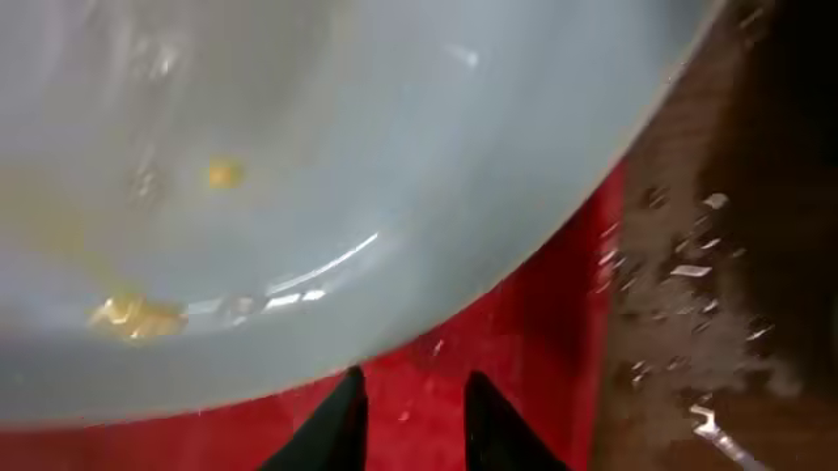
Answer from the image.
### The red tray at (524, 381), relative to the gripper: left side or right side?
Confirmed: right.

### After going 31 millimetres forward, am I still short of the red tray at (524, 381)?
No

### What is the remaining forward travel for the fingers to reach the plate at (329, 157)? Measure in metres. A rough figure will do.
Around 0.02 metres to go.

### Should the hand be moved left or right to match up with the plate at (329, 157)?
From what I can see, left.

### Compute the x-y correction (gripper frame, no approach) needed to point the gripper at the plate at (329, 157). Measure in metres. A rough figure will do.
It's 0.02 metres left and 0.05 metres up.

